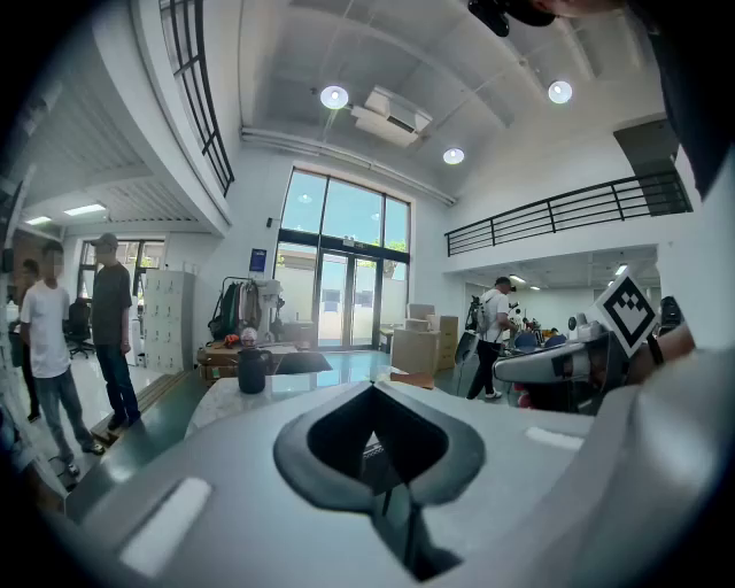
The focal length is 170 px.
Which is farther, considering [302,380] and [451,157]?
[451,157]

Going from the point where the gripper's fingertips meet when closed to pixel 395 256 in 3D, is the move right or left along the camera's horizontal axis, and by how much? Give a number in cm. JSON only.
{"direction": "right", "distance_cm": 68.1}

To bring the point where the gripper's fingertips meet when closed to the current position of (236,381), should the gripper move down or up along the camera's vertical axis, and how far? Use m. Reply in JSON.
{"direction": "down", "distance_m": 0.397}

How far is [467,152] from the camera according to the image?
3.754m

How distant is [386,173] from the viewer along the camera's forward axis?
3928 millimetres

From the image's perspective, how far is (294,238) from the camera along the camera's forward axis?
11.334ft

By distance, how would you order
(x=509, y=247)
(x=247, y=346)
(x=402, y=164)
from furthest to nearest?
(x=402, y=164)
(x=509, y=247)
(x=247, y=346)

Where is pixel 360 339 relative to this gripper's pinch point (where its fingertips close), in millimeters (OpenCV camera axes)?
(-246, 986, 4033)

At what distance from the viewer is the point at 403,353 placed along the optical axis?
2.934m

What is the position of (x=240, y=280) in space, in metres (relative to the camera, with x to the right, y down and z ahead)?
(-2.301, -0.284, 2.675)

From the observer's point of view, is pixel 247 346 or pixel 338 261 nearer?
pixel 247 346

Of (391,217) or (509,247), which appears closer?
(509,247)

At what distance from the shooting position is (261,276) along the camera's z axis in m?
2.968

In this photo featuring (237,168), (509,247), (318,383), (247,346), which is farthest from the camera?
(509,247)

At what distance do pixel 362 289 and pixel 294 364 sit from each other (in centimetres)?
319.4

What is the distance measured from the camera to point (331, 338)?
12.642 ft

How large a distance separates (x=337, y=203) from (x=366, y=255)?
1488mm

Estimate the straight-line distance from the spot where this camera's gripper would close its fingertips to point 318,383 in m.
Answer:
0.947

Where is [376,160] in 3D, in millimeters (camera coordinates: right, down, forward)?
(151, -3305, 3563)

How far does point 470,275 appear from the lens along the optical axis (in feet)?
17.918

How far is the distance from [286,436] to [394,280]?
458.6cm

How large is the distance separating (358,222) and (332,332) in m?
2.774

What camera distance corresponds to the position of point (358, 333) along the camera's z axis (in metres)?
4.128

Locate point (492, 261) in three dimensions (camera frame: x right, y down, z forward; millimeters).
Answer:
(2966, -863, 3674)

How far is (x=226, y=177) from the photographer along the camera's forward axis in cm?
237.9

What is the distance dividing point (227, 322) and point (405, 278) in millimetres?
4165

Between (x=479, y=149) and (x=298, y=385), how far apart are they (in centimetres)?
646.5
